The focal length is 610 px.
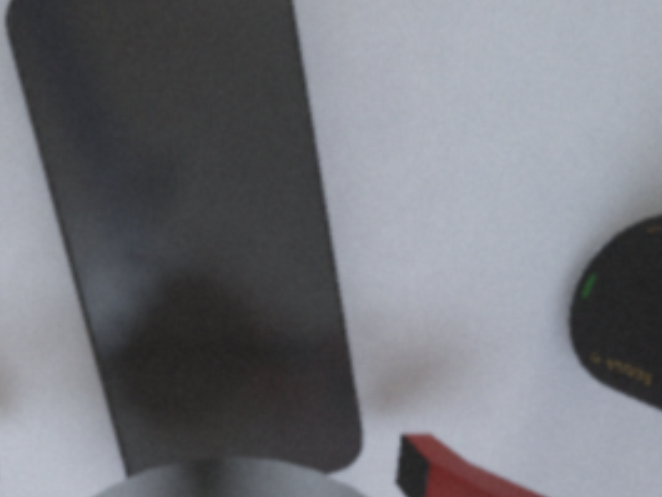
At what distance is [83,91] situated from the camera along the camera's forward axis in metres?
0.148

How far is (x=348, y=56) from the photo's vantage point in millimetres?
175

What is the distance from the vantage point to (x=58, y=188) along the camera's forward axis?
147mm

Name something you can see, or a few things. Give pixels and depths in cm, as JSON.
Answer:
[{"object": "phone", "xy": [193, 201], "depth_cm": 15.8}]

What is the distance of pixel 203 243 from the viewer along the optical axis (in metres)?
0.160

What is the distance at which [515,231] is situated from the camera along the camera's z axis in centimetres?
19.5
